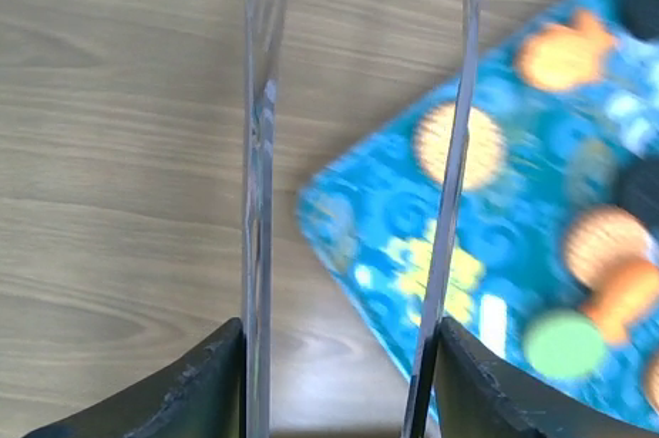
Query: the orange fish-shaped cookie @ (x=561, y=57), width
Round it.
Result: 4 centimetres
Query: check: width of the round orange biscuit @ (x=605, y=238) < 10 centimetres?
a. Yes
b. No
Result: a.
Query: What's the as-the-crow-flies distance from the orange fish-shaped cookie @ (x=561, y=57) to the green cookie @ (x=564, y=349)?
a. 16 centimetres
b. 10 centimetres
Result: a.
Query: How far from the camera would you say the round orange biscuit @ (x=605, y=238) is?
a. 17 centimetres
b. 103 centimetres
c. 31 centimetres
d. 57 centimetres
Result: c.
